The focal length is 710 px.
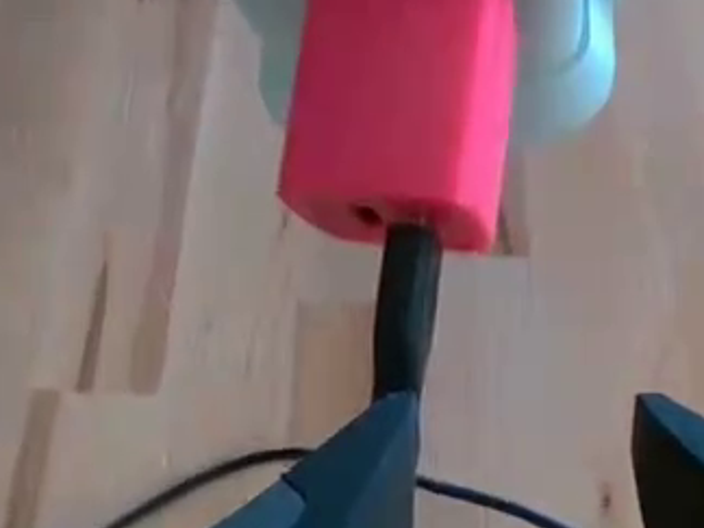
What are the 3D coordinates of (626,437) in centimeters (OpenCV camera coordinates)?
(9.7, 6.1, 23.5)

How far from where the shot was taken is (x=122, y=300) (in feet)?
0.873

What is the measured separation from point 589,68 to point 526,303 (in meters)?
0.130

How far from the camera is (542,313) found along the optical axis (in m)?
0.255

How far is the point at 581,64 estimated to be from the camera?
138 millimetres

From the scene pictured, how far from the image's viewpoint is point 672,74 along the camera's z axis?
295 millimetres

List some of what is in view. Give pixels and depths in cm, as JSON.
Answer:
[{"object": "small red-pink plug", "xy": [398, 98], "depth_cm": 10.9}]

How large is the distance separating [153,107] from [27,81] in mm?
50

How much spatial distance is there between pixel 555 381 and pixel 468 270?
5.3 cm

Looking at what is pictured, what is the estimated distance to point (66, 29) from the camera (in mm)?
314

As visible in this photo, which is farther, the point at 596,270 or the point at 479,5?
the point at 596,270

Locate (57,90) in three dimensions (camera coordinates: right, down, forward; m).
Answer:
(-0.112, -0.067, 0.303)

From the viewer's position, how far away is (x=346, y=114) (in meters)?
0.110

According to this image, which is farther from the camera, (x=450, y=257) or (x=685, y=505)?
(x=450, y=257)

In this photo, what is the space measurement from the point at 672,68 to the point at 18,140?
0.874ft

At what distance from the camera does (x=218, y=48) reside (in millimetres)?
308

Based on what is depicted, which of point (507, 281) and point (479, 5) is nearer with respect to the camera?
point (479, 5)

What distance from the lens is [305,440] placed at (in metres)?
0.242
